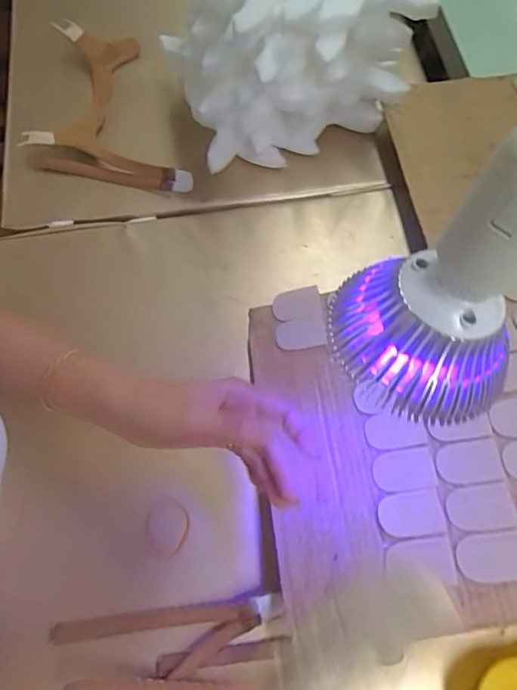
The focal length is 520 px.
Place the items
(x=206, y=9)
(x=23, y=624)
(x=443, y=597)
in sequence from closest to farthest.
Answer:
(x=443, y=597) < (x=23, y=624) < (x=206, y=9)

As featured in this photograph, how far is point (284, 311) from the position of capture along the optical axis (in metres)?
0.515

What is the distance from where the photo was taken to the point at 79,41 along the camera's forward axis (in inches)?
25.03

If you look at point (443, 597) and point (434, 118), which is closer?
point (443, 597)

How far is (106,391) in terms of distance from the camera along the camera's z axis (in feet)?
1.195

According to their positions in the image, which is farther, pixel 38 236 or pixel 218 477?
pixel 38 236

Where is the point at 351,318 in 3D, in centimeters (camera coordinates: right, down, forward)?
(4.4, -1.2, 24.5)

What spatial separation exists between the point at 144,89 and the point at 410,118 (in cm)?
33.4

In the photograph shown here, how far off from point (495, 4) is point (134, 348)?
82.4cm

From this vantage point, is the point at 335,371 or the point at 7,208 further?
the point at 7,208

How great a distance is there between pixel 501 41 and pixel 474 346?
0.887 metres

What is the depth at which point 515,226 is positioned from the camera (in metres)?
0.177

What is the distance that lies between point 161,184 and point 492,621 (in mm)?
506

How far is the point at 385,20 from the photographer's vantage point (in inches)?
20.61

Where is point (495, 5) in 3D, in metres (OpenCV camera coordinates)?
(0.386, -0.552, 0.847)

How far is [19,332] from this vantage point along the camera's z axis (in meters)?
0.408

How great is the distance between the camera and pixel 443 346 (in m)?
0.221

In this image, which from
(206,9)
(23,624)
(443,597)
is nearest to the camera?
(443,597)

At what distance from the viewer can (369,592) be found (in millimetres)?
387

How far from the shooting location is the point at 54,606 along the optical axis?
1.381 ft

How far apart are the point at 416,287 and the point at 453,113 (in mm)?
471

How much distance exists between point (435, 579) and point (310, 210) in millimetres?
383

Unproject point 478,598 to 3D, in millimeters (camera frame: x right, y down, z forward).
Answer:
(154, 178, 365)
